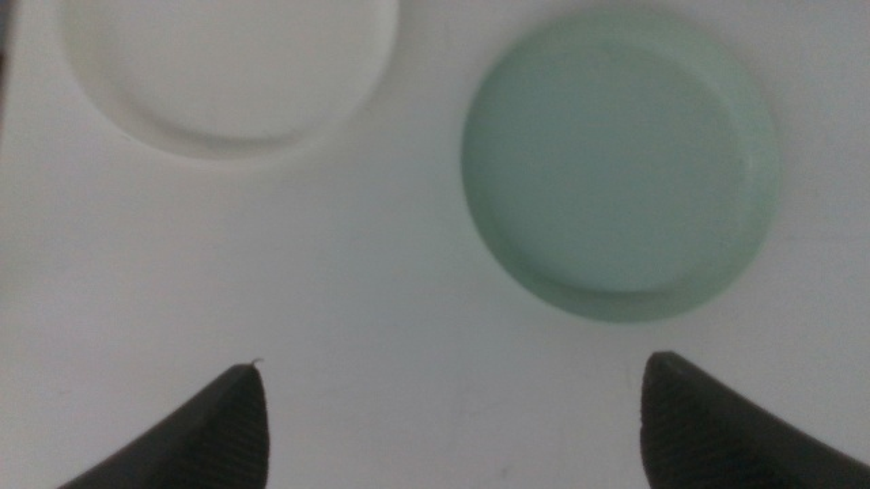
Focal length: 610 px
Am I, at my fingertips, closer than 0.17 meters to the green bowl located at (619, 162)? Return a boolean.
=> False
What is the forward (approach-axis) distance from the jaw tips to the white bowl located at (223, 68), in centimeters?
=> Around 26.7 centimeters
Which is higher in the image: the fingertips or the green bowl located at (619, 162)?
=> The green bowl located at (619, 162)
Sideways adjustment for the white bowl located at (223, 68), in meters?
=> Left: 0.125 meters
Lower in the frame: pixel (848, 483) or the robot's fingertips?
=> Pixel (848, 483)
